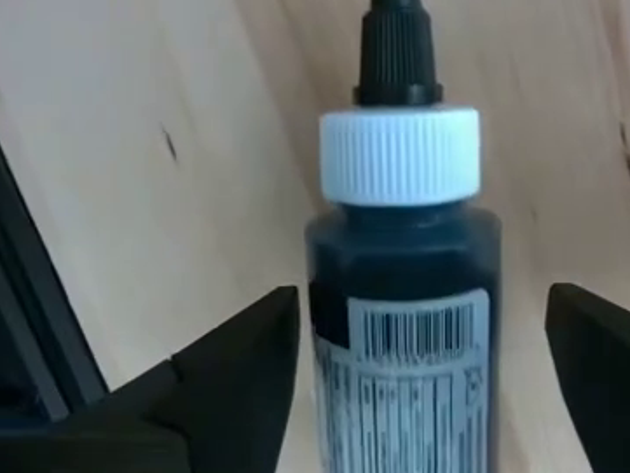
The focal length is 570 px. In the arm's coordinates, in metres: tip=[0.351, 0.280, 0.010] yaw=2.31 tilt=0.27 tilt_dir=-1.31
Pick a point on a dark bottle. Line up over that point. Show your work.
Dark bottle: pixel (400, 381)
Spot straight below the gripper: (437, 315)
Offset right in the picture ~ -0.003 m
Offset up in the picture ~ -0.002 m
Picture right, in the arm's axes = (cos(yaw), sin(yaw)) = (cos(2.31), sin(2.31)) = (-0.674, 0.739)
Picture up, in the arm's axes = (-sin(yaw), cos(yaw)) = (-0.739, -0.674)
Move = offset right * picture right + offset up * picture up = -0.003 * (-0.674, 0.739) + (-0.002) * (-0.739, -0.674) = (0.004, -0.001) m
Goal = tip + move = (0.351, 0.280) + (0.004, -0.001) = (0.355, 0.279) m
Length of the move = sqrt(0.004**2 + (-0.001)**2) = 0.004 m
Lined up before the move (within 0.02 m)? 0.004 < 0.02, so yes
